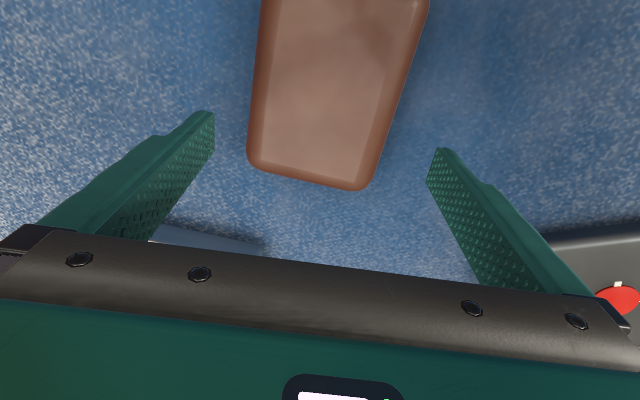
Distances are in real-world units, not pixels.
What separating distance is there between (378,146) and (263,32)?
113 mm

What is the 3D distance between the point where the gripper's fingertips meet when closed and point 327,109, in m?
0.055

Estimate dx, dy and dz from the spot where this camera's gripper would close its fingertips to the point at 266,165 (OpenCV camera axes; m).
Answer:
(-0.046, 0.003, 0.072)

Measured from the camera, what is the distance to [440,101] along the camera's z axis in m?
0.282

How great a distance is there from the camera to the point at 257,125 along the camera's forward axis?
0.859ft

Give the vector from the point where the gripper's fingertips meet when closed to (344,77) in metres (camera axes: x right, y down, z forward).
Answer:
(0.014, -0.053, 0.030)

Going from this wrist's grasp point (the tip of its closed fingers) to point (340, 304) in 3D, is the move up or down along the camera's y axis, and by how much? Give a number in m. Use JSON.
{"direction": "down", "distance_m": 0.052}

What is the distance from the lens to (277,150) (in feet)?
0.882

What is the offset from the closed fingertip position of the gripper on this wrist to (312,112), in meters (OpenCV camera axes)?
(-0.008, -0.033, 0.045)

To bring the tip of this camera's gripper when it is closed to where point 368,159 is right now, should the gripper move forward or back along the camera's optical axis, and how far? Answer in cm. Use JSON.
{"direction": "forward", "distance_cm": 6.1}

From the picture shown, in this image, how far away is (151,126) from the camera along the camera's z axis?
317 millimetres

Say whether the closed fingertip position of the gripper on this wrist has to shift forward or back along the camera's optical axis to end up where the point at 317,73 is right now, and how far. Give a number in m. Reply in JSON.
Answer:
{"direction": "forward", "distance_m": 0.030}

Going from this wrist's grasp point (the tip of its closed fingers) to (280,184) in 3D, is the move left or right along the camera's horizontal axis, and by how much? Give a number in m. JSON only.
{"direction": "left", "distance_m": 0.041}

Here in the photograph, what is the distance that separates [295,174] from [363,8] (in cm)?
12.7

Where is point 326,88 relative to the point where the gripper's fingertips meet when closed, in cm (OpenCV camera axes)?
(0.2, -4.7, 3.5)

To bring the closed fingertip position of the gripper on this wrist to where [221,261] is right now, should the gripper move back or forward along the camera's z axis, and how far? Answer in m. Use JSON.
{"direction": "back", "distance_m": 0.130}

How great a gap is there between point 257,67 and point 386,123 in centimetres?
10.0

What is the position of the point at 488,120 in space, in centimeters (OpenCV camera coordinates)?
(13.8, -6.5, 28.6)

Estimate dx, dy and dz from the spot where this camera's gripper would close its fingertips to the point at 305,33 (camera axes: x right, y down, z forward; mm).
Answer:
(-12, -77, 18)

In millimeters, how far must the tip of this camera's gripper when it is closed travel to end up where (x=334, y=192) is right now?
131
